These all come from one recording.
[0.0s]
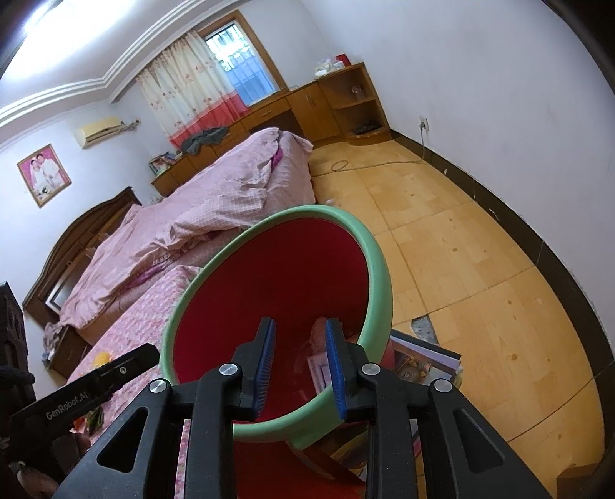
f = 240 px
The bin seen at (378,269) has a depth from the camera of one hundred sixty-six millimetres.
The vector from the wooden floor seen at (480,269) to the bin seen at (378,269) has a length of eight hundred millimetres.
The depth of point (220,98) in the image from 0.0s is two thousand four hundred eighty-seven millimetres.
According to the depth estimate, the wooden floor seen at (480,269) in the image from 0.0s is six hundred ninety-four millimetres from the camera.
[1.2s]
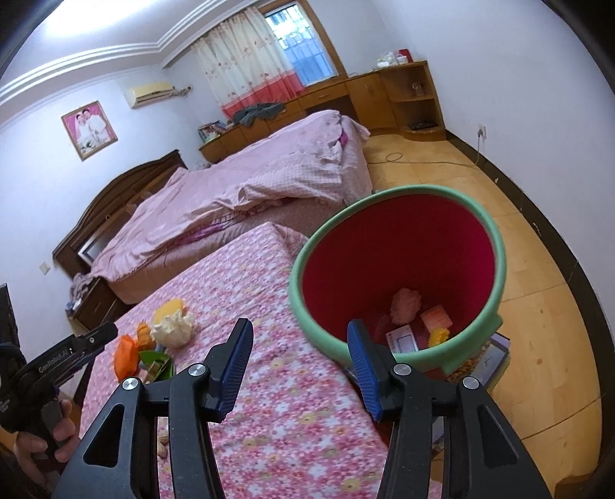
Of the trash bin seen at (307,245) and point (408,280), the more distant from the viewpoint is point (408,280).
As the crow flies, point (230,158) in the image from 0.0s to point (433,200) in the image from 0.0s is one thousand two hundred ninety-nine millimetres.
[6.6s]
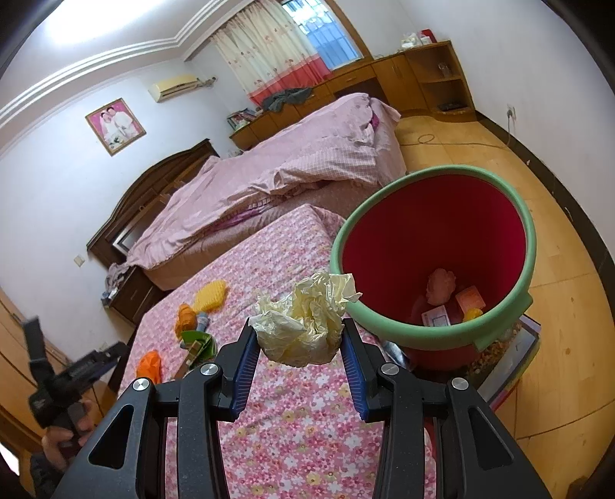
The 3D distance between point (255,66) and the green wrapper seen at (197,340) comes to three thousand six hundred seventy-eight millimetres.
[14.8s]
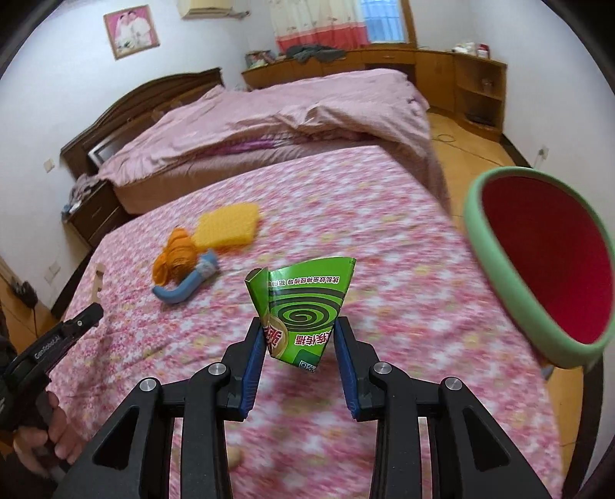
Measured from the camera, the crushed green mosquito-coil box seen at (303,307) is one hundred fourteen millimetres away.
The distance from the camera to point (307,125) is six hundred seventeen millimetres.
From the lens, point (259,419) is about one hundred twenty-three millimetres away.
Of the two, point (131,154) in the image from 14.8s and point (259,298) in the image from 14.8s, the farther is point (131,154) in the image from 14.8s.
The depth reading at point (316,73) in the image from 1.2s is two thousand five hundred fifty-one millimetres.
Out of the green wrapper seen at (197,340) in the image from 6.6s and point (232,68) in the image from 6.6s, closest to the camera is the green wrapper seen at (197,340) in the image from 6.6s.
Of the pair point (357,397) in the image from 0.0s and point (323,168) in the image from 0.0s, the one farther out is point (323,168) in the image from 0.0s.
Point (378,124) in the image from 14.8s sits five hundred twenty-one millimetres from the camera.
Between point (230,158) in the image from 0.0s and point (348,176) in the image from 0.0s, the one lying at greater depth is point (348,176) in the image from 0.0s.
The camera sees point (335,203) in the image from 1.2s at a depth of six hundred ninety-eight millimetres.
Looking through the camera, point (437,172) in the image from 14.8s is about five hundred fifty-nine millimetres away.
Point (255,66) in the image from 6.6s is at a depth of two thousand four hundred eighty-seven millimetres.
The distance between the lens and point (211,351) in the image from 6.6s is three hundred one millimetres.
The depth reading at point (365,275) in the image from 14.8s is one hundred seventy-eight millimetres.
